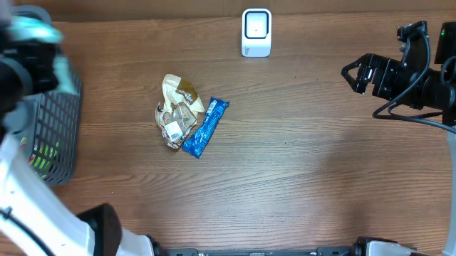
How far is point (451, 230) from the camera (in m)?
0.412
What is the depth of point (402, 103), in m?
0.569
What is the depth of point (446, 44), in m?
0.457
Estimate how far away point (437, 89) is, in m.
0.430
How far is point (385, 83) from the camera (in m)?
0.540
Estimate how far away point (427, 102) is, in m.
0.493
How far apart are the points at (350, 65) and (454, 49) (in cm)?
17.0
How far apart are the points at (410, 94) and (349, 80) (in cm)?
10.6
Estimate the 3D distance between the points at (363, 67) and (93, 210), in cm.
48.3
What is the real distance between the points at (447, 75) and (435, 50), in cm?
4.0
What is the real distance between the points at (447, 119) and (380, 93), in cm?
13.1
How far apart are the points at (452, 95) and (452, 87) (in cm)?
1.1
